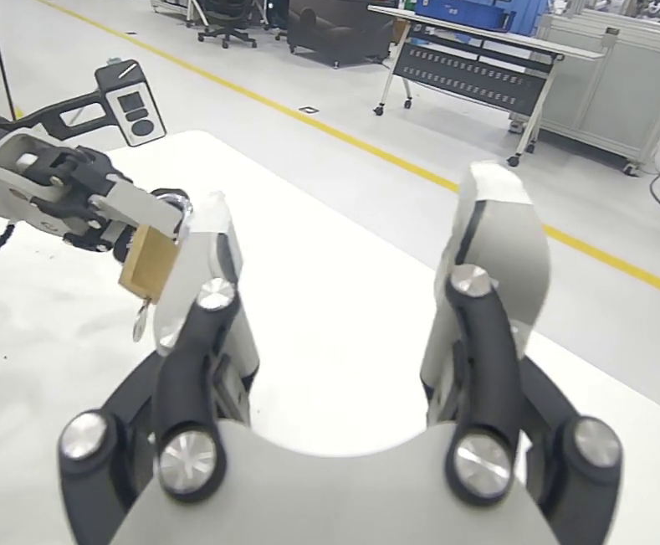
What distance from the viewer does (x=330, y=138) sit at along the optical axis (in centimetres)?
254.5

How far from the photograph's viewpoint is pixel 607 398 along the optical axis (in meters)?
0.41

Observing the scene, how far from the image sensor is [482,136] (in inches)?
115.03

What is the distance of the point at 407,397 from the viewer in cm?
39.1

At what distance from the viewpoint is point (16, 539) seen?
27.9 centimetres

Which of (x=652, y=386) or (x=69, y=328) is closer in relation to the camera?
(x=69, y=328)

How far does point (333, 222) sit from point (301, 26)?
179.11 inches

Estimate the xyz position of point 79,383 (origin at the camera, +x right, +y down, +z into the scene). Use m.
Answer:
(-0.219, 0.098, 0.363)

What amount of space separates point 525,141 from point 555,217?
69.7 cm

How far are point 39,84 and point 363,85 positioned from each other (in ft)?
9.02

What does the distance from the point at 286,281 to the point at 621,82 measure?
3111 millimetres

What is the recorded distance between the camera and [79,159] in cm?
23.3

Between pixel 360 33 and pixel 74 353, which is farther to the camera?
pixel 360 33

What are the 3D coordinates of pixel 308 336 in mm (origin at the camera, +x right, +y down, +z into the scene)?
(-19, 63, 427)

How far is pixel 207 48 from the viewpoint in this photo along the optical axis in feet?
13.06

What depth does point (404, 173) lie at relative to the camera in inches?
90.34

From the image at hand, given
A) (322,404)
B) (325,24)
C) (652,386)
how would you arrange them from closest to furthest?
(322,404) → (652,386) → (325,24)
